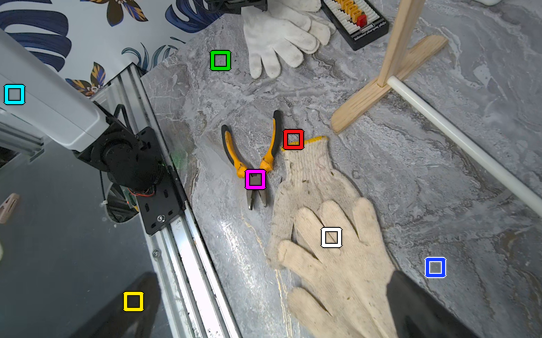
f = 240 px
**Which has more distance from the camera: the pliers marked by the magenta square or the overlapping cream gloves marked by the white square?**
pliers

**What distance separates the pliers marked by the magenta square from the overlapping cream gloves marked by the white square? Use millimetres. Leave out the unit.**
137

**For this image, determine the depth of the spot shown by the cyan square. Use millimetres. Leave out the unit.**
236

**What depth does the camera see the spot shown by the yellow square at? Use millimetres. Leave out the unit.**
84

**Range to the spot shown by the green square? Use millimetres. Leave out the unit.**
501

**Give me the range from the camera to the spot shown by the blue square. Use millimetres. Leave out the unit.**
290

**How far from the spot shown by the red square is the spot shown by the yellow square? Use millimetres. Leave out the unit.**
334

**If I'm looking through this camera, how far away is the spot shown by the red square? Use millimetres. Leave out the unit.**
395

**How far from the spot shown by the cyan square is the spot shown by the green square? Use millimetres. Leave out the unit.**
339

